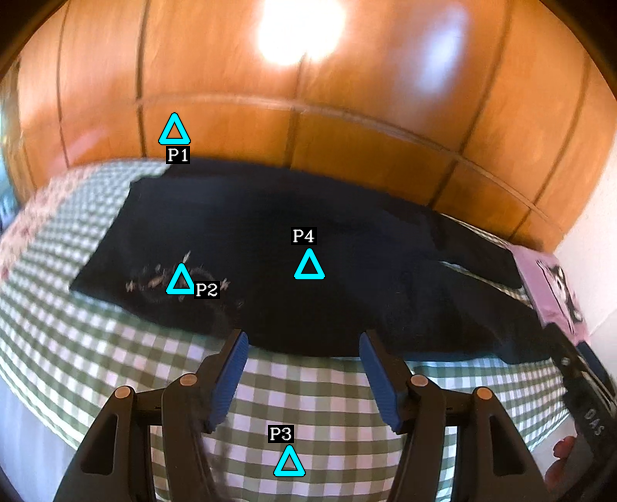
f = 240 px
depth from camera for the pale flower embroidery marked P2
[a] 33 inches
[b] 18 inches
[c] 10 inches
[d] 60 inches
[c] 10 inches
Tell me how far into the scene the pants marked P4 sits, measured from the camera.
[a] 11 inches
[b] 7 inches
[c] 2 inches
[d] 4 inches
[a] 11 inches
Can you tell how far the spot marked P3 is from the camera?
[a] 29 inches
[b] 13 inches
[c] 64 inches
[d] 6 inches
[d] 6 inches
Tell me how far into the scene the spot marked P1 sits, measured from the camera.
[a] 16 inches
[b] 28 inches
[a] 16 inches
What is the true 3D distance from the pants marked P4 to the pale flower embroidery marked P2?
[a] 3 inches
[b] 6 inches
[b] 6 inches
